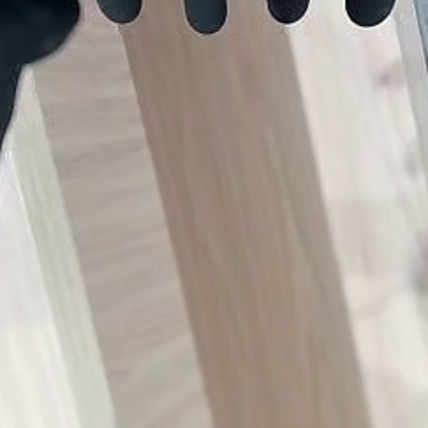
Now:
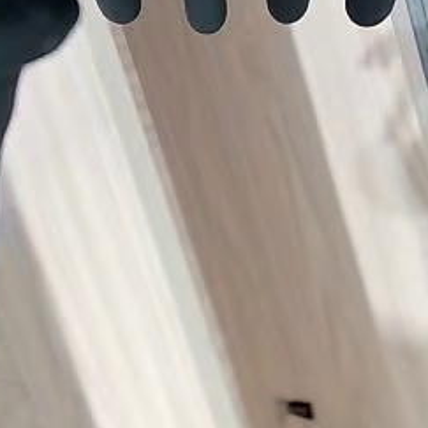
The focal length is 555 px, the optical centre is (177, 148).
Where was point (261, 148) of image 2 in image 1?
[254, 178]
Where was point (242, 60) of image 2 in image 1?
[241, 82]
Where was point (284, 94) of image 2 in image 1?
[282, 122]
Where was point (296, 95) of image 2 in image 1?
[294, 125]
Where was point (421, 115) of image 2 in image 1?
out of view
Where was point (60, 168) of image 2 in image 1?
out of view
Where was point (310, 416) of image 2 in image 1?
out of view
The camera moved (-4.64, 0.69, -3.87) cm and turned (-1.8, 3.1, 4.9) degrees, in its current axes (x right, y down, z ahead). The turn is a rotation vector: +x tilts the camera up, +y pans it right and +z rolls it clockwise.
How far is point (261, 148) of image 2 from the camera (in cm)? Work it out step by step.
In image 1: (254, 178)
Lens distortion: small
Without the rotation = (254, 178) rotated by (1.8, -3.1, -4.9) degrees = (225, 155)
Parallax in x = 225 - 261 = -36 px
Pixels from centre = 225 - 177 = 48 px
Depth = (focal length × move right - pixels from centre × move ahead) / parallax = (555 × (-4.64) - 48 × (-3.87)) / (-36) = (-2575.2 - (-185.76)) / (-36) = -2389.44 / (-36) = 66.4 cm
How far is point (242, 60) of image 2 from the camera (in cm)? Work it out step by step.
In image 1: (241, 82)
Lens distortion: small
Without the rotation = (241, 82) rotated by (1.8, -3.1, -4.9) degrees = (204, 61)
Parallax in x = 204 - 242 = -38 px
Pixels from centre = 204 - 177 = 27 px
Depth = (focal length × move right - pixels from centre × move ahead) / parallax = (555 × (-4.64) - 27 × (-3.87)) / (-38) = (-2575.2 - (-104.49)) / (-38) = -2470.71 / (-38) = 65.0 cm
